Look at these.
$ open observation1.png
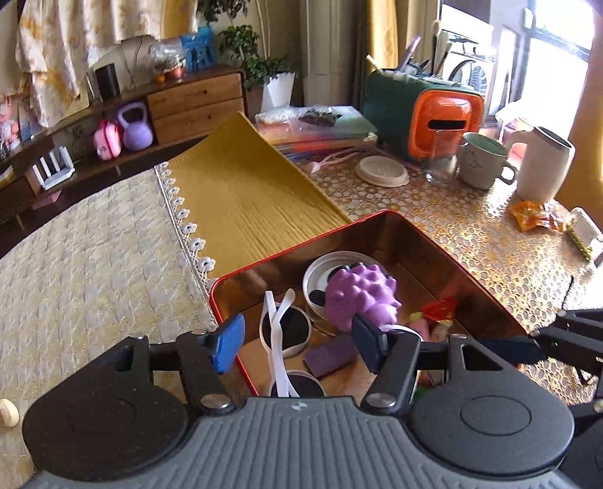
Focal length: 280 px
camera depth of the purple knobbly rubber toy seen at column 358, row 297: 17.3 centimetres
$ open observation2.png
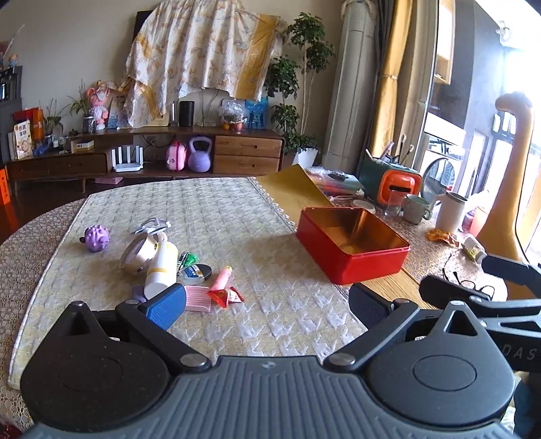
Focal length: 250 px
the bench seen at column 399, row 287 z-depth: 43.2 centimetres
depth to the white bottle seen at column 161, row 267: 33.9 centimetres
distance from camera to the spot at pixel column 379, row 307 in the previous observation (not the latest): 17.2 centimetres
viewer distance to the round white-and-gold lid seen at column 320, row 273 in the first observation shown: 24.0 centimetres
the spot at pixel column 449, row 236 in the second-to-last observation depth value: 32.0 centimetres
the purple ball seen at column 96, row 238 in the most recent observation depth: 38.5 centimetres
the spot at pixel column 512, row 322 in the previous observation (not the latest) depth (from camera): 16.5 centimetres
